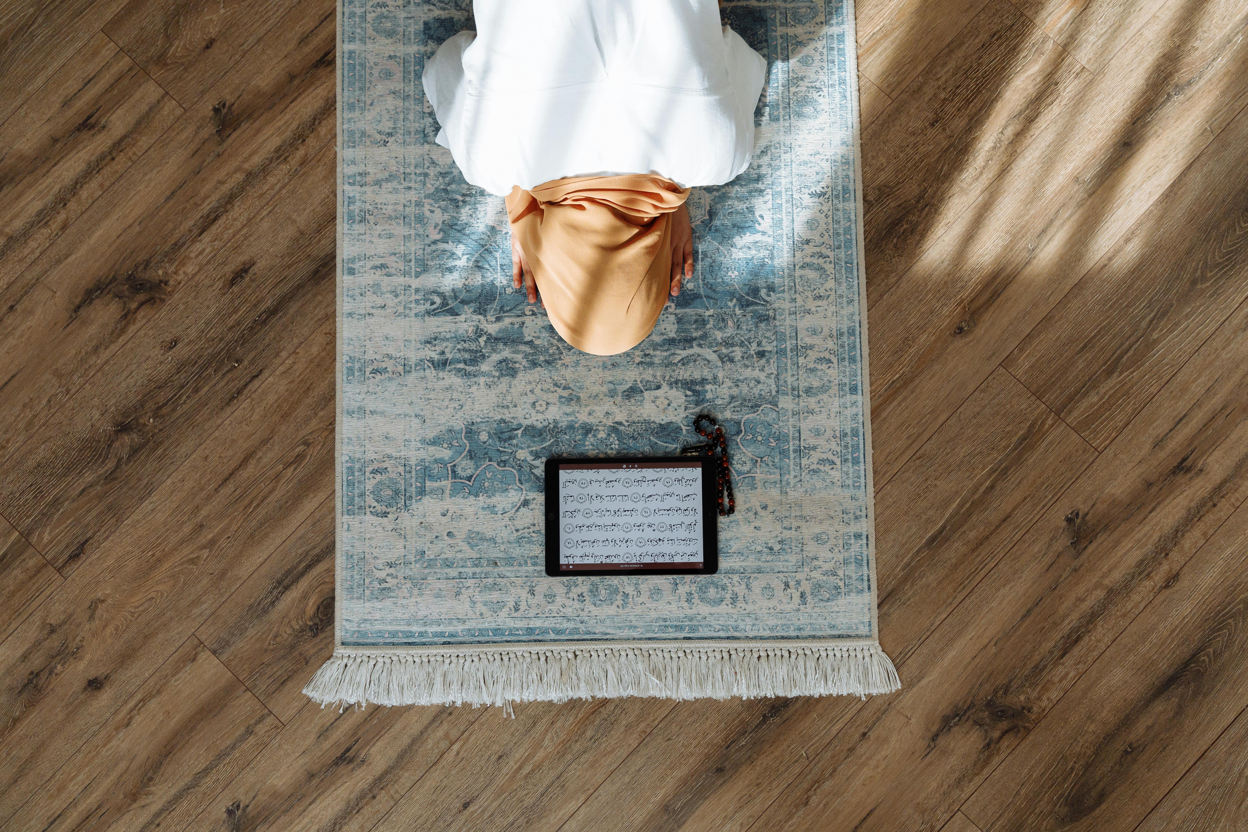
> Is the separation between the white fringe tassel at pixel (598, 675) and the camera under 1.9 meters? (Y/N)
Y.
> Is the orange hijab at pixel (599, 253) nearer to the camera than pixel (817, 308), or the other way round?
The orange hijab at pixel (599, 253).
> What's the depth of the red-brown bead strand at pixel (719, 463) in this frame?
Roughly 1.24 meters.
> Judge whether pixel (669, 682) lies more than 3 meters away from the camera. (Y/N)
N.
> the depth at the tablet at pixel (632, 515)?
Roughly 1.23 meters.
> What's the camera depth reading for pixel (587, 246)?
Roughly 1.04 meters.
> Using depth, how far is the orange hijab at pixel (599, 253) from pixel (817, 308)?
Roughly 0.38 meters.
